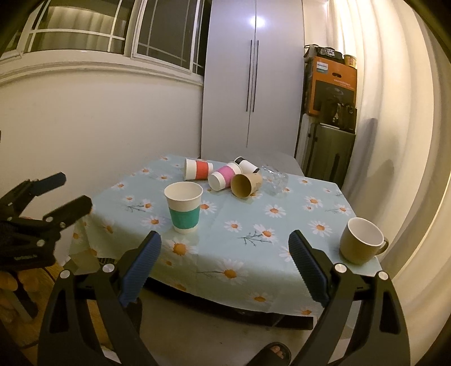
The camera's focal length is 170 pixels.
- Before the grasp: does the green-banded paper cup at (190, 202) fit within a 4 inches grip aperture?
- yes
